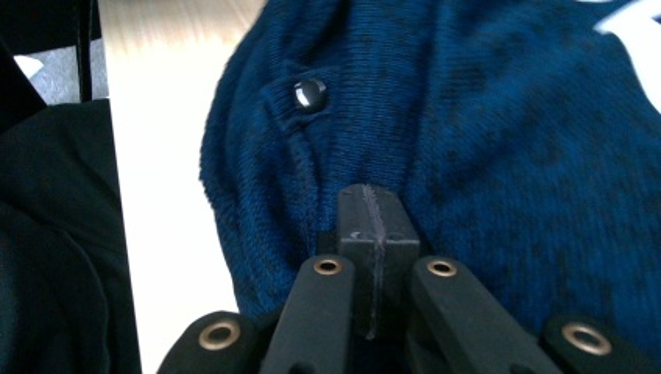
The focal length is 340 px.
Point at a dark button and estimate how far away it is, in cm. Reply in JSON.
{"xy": [309, 94], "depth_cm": 12.8}
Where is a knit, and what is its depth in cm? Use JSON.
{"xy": [505, 117], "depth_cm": 11.4}
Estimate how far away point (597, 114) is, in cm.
11.3
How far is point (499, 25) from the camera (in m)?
0.143
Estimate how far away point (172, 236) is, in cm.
13.5
